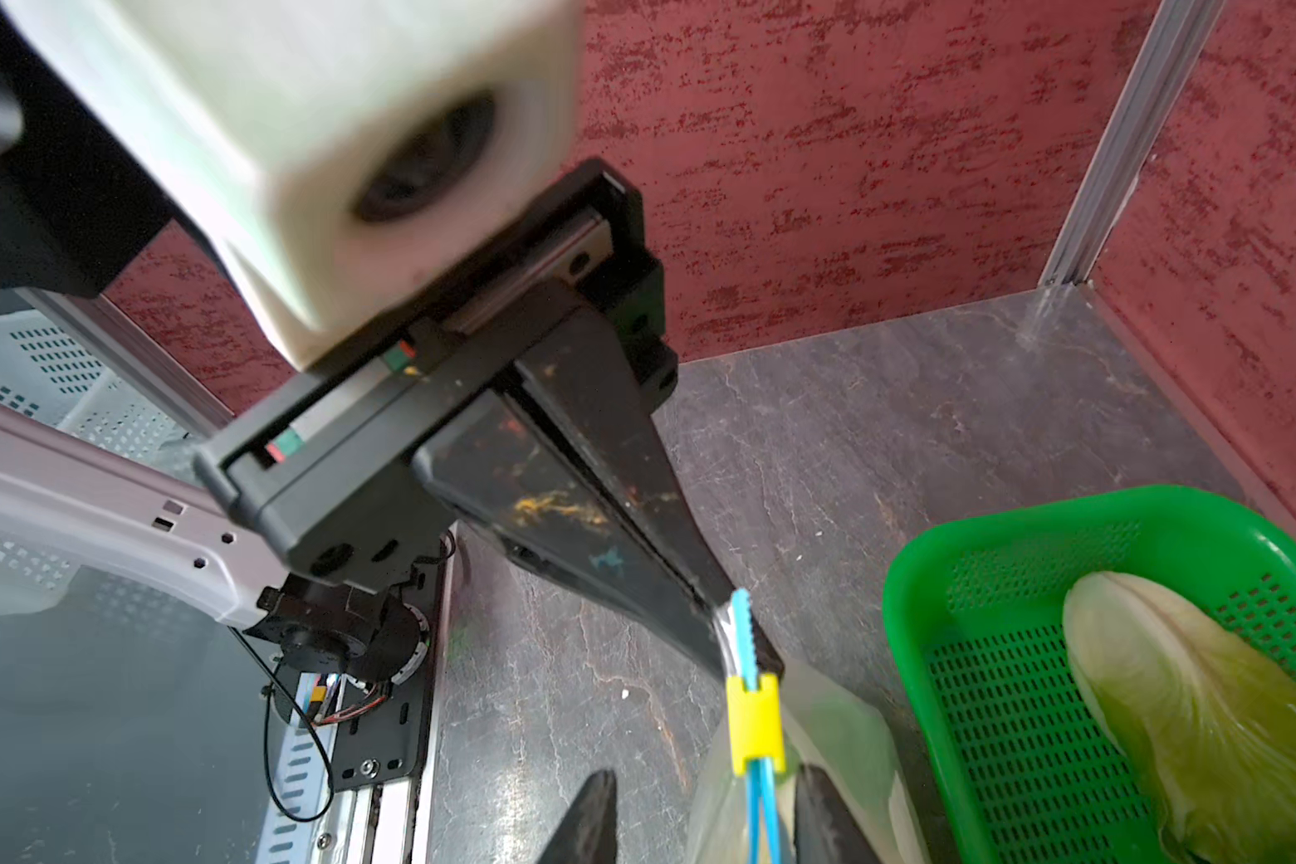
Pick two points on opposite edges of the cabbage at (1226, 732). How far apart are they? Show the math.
Actual size ~ 11.8 cm
Endpoints: (1159, 836), (1272, 662)
Apparent size = sqrt((1272 - 1159)**2 + (836 - 662)**2) = 207 px
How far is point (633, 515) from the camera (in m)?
0.109
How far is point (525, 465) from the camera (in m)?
0.104
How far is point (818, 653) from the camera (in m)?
0.448
